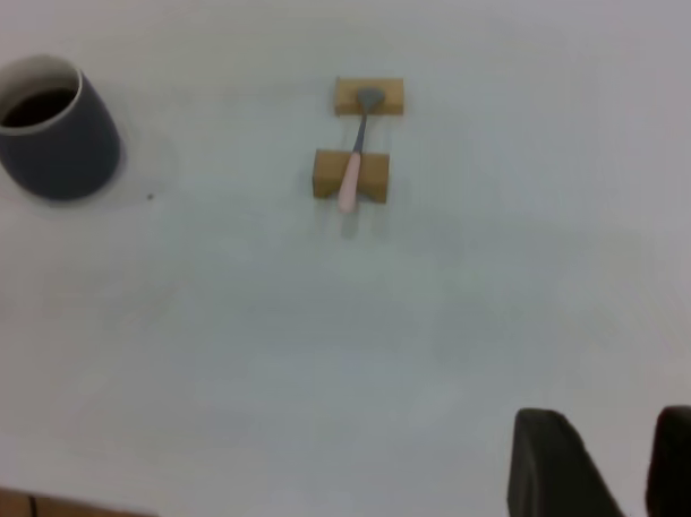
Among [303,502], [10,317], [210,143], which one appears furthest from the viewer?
[210,143]

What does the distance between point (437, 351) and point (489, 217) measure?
0.125 metres

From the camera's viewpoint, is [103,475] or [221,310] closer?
[103,475]

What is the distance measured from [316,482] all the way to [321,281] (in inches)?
5.93

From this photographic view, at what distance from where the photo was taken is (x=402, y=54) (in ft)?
2.122

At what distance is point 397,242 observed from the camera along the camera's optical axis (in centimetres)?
54.7

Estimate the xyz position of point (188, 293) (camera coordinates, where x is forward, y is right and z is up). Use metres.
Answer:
(0.525, -0.120, -0.027)

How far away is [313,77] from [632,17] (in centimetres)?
31.2

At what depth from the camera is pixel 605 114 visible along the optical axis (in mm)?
610

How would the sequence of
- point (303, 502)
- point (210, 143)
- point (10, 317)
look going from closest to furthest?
1. point (303, 502)
2. point (10, 317)
3. point (210, 143)

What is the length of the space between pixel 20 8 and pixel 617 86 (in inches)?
22.34

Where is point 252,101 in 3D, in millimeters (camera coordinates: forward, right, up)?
(618, -84, 141)

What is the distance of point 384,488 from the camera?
454 millimetres

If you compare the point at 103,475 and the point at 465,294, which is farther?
the point at 465,294

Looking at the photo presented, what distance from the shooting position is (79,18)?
26.29 inches

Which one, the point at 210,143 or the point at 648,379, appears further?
the point at 210,143

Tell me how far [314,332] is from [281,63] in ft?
0.891

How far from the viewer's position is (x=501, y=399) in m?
0.483

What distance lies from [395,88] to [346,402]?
11.05 inches

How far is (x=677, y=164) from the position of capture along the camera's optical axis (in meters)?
0.583

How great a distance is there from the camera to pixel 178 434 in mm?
471

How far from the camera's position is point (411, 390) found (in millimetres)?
487

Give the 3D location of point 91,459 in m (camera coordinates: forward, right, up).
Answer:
(0.463, -0.171, -0.136)
